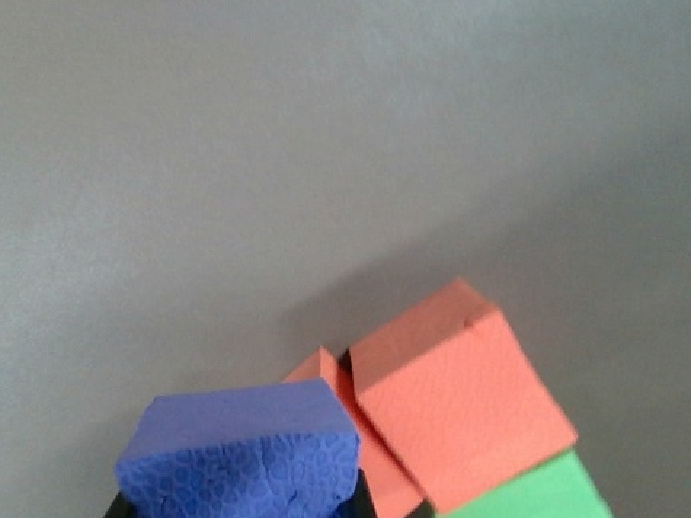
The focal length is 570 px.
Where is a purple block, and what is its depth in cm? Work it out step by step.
Location: (227, 472)
Edge pixels: (132, 501), (351, 423)
Size in the image = sqrt((351 - 132)**2 + (501 - 423)**2) = 232 px
Real size ~ 5.6 cm
Distance = focal length * real size / size in the image = 570 * 5.6 / 232 = 13.8 cm
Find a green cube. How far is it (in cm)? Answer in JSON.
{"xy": [550, 515], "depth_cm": 21.2}
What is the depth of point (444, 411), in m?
0.20
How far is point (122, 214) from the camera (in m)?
0.26
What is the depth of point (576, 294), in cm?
25.5
